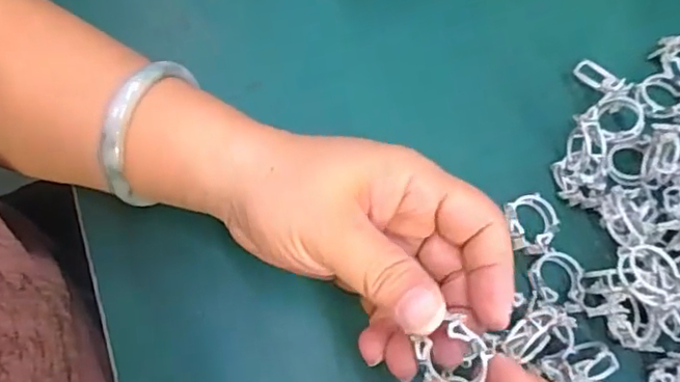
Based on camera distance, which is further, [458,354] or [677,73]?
[677,73]

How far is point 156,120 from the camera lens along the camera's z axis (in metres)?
0.251

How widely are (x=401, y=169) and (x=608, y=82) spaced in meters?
0.162

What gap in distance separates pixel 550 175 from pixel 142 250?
0.220 meters

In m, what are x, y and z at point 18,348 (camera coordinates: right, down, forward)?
(-0.114, 0.056, 0.206)

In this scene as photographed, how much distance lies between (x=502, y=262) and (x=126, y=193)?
0.533 feet

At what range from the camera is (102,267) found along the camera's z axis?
302 millimetres

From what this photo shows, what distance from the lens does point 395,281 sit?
0.726 ft

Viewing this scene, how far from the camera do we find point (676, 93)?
36.2cm

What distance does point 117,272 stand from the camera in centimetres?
30.2

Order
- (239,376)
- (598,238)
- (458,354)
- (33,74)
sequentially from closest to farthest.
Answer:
(458,354)
(33,74)
(239,376)
(598,238)

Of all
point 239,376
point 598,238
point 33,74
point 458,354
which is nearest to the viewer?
point 458,354

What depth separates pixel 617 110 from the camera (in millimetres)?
345

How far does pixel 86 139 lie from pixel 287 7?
6.03 inches

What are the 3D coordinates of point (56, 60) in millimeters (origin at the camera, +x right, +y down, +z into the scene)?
(-129, -59, 262)

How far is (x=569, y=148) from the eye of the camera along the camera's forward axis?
0.337 m

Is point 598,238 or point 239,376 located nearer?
point 239,376

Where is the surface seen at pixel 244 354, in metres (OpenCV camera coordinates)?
(-0.047, 0.078, 0.291)

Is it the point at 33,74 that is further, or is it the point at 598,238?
the point at 598,238

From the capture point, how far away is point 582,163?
13.08 inches

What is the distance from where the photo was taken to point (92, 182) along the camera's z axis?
0.950 ft

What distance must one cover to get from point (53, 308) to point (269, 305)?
10.1cm
